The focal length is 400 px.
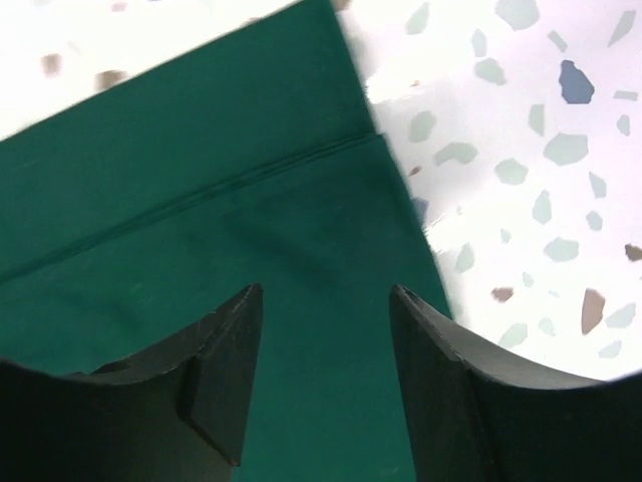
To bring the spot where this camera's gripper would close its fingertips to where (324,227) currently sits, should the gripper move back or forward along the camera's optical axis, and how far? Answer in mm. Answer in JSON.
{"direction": "forward", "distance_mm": 44}

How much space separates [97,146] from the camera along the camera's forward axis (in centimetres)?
18.0

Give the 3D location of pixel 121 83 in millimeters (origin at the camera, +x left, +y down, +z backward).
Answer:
(91, -72, -172)

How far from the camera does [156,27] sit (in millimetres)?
165

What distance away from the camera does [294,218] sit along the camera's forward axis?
0.629 ft

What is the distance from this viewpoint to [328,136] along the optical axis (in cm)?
17.9

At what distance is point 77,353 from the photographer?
8.51 inches

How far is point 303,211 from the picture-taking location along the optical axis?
0.19 meters

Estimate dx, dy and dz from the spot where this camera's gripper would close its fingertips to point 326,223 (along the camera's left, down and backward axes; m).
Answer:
(0.000, -0.029, -0.043)

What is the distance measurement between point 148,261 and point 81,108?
0.08 meters

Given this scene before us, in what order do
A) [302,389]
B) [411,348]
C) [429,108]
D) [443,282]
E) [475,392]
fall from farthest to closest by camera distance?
[302,389], [443,282], [429,108], [411,348], [475,392]

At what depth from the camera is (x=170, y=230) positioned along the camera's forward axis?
0.635 feet

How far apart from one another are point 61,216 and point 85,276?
0.03 m

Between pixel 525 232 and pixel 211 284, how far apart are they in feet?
0.53

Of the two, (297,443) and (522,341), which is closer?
(522,341)

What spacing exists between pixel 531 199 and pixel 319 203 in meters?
0.10

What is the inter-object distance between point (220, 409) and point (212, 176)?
0.397 feet

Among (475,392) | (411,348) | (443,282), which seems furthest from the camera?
(443,282)

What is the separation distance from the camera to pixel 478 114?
0.580ft

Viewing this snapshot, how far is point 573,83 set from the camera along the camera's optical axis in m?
0.17

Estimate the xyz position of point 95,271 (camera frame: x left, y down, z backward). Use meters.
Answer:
(0.119, 0.012, -0.200)

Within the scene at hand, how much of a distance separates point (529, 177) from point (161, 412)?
0.603ft

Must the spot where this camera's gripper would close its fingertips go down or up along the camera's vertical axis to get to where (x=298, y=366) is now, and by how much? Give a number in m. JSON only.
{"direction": "down", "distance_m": 0.048}

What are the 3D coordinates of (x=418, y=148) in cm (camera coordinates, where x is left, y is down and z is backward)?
(-4.1, -4.6, -18.2)

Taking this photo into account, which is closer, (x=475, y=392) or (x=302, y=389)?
(x=475, y=392)

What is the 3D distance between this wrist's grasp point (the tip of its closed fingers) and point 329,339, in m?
0.07

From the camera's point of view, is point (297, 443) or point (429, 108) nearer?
point (429, 108)
